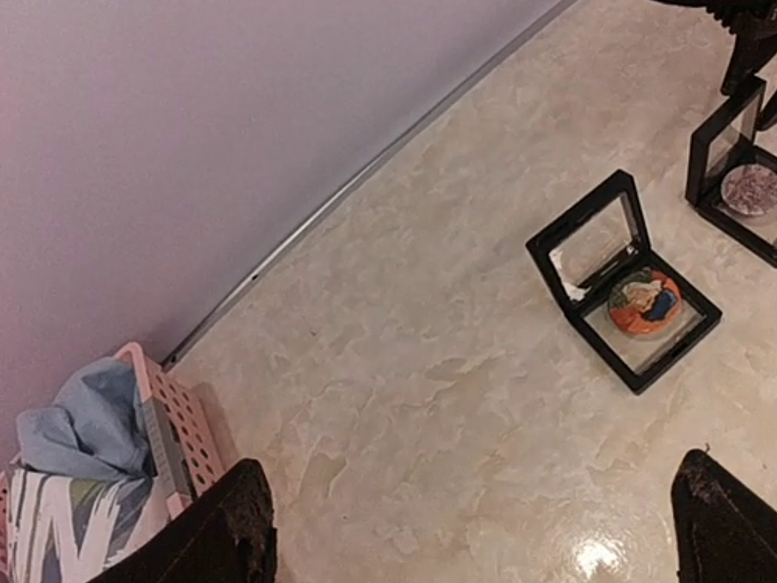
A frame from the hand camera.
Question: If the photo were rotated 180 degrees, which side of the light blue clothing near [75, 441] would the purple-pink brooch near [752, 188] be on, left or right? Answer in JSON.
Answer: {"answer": "left"}

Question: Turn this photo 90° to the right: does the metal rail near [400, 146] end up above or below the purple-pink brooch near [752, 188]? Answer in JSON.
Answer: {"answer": "above"}

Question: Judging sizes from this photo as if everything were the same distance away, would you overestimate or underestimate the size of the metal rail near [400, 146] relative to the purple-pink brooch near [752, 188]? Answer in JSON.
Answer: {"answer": "underestimate"}

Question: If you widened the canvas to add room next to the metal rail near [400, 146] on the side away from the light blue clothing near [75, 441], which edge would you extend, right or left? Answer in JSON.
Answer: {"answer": "right"}

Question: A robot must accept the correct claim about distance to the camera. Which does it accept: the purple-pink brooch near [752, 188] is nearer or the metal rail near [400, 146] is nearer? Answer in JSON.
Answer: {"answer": "the purple-pink brooch is nearer"}

